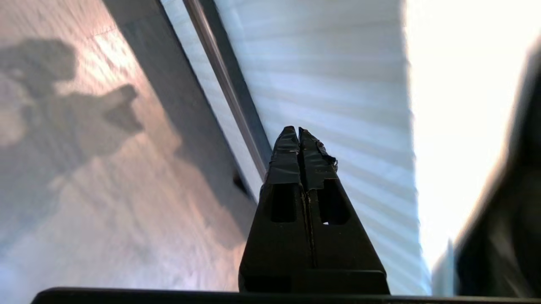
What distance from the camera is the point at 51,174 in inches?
15.26

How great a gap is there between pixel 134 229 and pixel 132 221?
17 mm

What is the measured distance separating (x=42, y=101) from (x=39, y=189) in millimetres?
126

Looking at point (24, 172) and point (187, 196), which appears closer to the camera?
point (24, 172)

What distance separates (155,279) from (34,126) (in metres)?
0.335

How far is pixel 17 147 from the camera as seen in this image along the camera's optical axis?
361 mm

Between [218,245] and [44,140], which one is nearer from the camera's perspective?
[44,140]

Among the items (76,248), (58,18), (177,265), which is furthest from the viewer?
(177,265)

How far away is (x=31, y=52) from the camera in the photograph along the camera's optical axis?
1.125 ft

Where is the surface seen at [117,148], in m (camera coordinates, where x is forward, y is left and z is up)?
(0.422, 0.238, 0.006)

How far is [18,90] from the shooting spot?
1.136ft

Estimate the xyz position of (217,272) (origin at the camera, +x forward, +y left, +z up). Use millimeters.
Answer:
(595, 116, -264)

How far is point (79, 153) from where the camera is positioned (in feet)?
1.306

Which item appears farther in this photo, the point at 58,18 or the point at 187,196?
the point at 187,196

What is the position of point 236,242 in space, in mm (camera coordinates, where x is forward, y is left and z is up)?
(599, 75, -198)

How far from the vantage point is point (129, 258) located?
0.483 meters

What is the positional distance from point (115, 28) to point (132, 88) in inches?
3.27

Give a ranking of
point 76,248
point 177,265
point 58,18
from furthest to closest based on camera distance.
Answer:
point 177,265 → point 76,248 → point 58,18

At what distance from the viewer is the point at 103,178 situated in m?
0.424

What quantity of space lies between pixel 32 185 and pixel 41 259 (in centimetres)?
12.1

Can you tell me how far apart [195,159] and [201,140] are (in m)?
0.037

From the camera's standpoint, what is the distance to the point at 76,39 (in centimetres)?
36.2

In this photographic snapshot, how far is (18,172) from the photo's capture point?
0.368 meters
